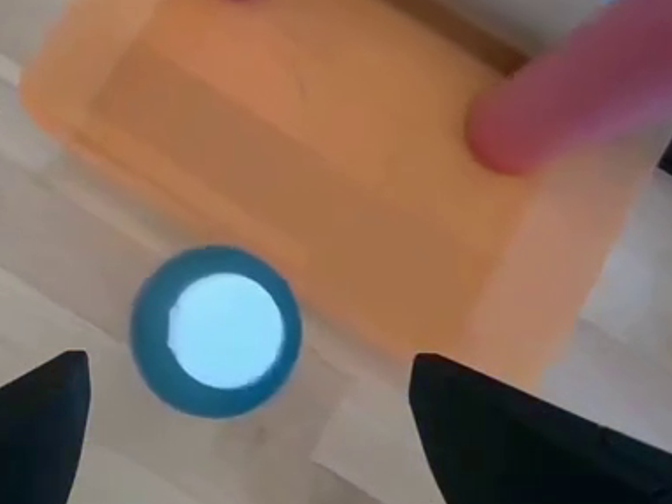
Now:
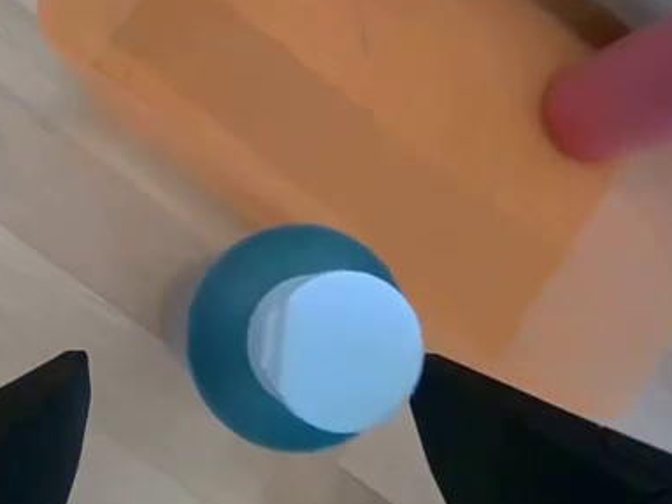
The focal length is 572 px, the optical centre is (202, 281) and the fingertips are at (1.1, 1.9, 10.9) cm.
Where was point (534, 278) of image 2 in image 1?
[475, 279]
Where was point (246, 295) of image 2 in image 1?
[168, 300]
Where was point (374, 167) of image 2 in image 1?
[323, 198]
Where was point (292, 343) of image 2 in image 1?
[186, 326]
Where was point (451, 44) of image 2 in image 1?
[379, 87]
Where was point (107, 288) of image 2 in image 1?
[96, 316]
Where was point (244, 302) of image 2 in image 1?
[165, 305]
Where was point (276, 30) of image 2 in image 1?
[229, 89]
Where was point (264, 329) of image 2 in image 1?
[167, 319]
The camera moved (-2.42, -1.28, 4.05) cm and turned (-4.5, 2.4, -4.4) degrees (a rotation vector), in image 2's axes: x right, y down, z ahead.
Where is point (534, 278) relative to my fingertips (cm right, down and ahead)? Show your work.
Same point in image 1: (475, 279)
Lens distortion: small
Corrected for the turn = (475, 279) rotated by (4.5, -2.4, 4.4) degrees = (448, 254)
Parallax in x = 448 - 534 = -86 px
Pixels from centre = 448 - 202 = 246 px
Depth = (focal length · move right - pixels from centre · move ahead) / parallax = (572 · (-2.42) - 246 · 4.05) / (-86) = (-1384.24 - 996.3) / (-86) = -2380.54 / (-86) = 27.7 cm
Right of the camera = (x - centre x) · depth / focal length = (534 - 202) · 27.7 / 572 = 16.1 cm
Down from the camera = (y - centre y) · depth / focal length = (278 - 281) · 27.7 / 572 = -0.1 cm
From the fingertips = (right, down, depth) - fingertips = (16.1, -0.1, 27.7) - (1.1, 1.9, 10.9) = (15.0, -2.0, 16.8) cm
Between the fingers? no
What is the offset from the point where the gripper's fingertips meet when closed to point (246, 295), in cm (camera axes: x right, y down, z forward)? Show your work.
Same point in image 1: (168, 300)
Lens distortion: small
Corrected for the turn = (168, 300) rotated by (4.5, -2.4, 4.4) degrees = (144, 251)
Parallax in x = 144 - 246 = -102 px
Pixels from centre = 144 - 202 = -58 px
Depth = (focal length · move right - pixels from centre · move ahead) / parallax = (572 · (-2.42) - (-58) · 4.05) / (-102) = (-1384.24 - (-234.9)) / (-102) = -1149.34 / (-102) = 11.3 cm
Right of the camera = (x - centre x) · depth / focal length = (246 - 202) · 11.3 / 572 = 0.9 cm
Down from the camera = (y - centre y) · depth / focal length = (295 - 281) · 11.3 / 572 = 0.3 cm
From the fingertips = (right, down, depth) - fingertips = (0.9, 0.3, 11.3) - (1.1, 1.9, 10.9) = (-0.2, -1.6, 0.4) cm
Between the fingers? maybe
